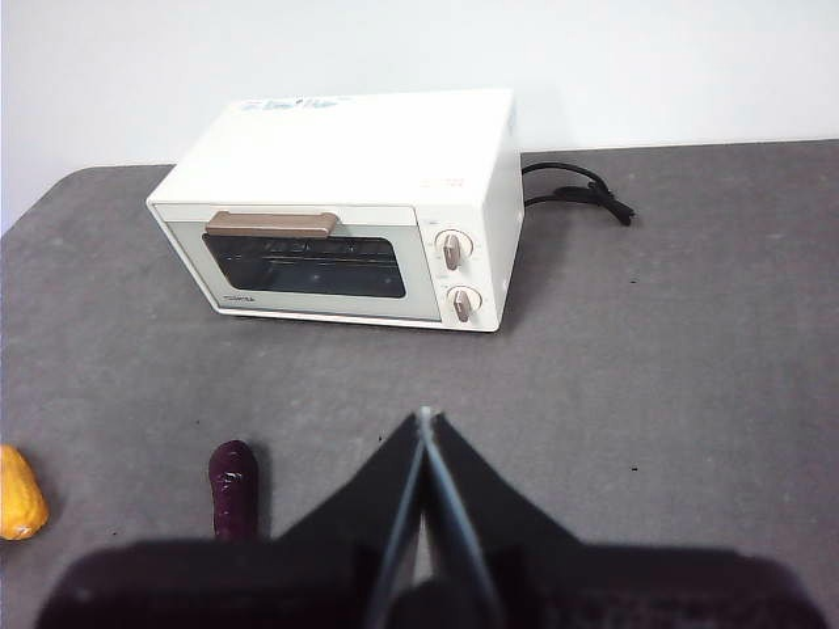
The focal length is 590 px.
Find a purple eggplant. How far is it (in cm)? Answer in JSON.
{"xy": [234, 471], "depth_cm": 57.3}
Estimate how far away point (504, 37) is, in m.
0.81
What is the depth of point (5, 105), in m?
1.04
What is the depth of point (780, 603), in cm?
5.3
